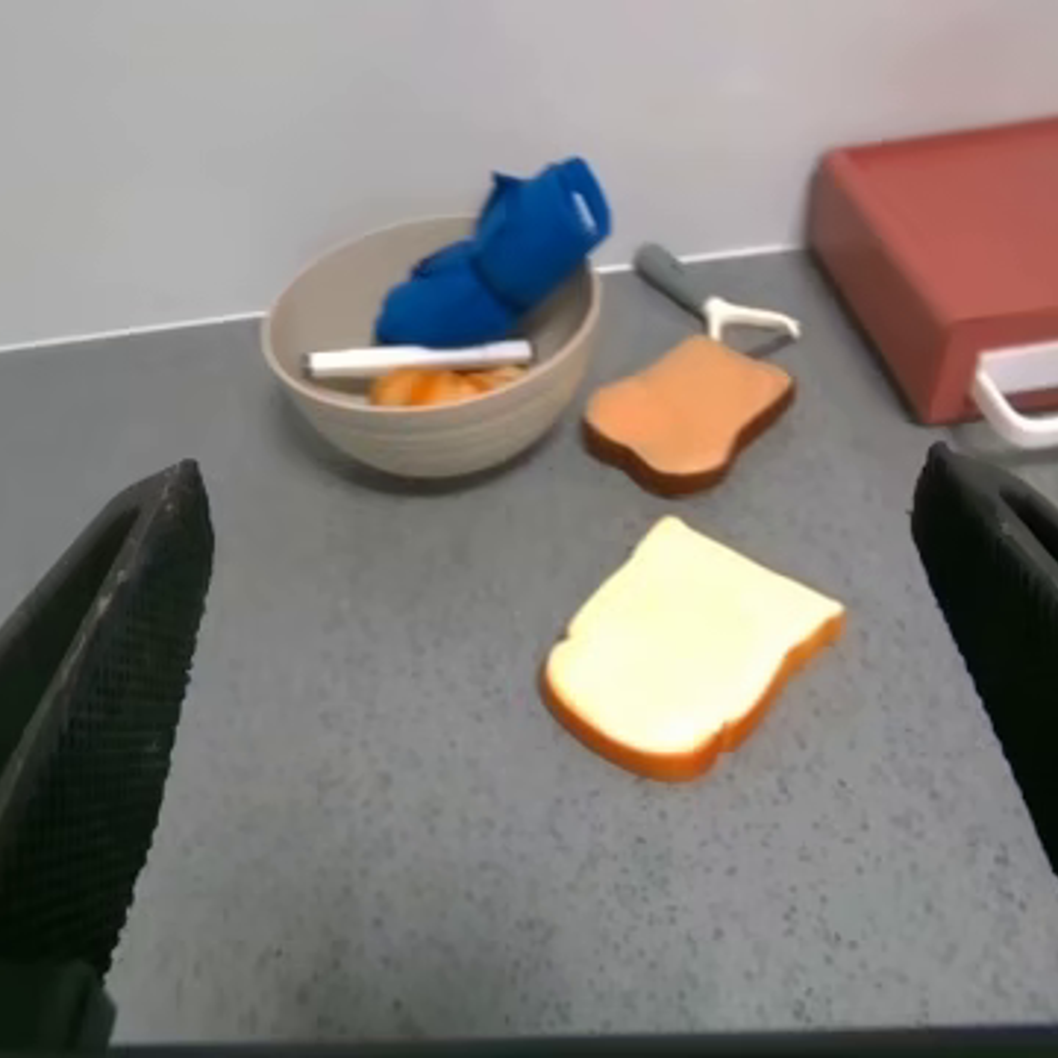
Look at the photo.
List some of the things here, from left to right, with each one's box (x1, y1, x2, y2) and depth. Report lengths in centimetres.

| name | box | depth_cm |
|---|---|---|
| beige bowl | [262, 217, 600, 479] | 61.7 |
| orange object | [370, 367, 523, 406] | 58.5 |
| blue cloth | [376, 159, 611, 347] | 54.6 |
| white bread slice | [544, 517, 843, 782] | 46.2 |
| brown toast slice | [585, 335, 794, 497] | 56.8 |
| metal object | [635, 244, 799, 341] | 70.6 |

